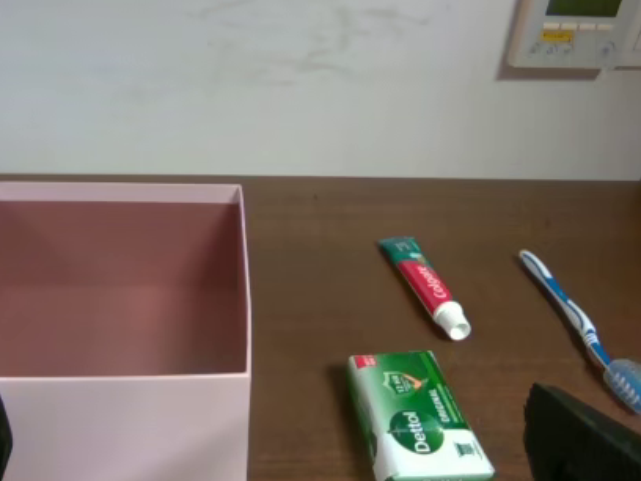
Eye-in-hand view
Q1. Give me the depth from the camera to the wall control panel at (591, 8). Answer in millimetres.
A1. 604

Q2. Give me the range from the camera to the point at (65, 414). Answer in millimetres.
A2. 205

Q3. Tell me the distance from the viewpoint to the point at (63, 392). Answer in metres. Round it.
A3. 0.20

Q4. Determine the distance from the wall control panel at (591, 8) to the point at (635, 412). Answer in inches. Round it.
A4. 18

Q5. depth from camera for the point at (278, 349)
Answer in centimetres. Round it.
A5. 36

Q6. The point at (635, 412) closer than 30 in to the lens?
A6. yes

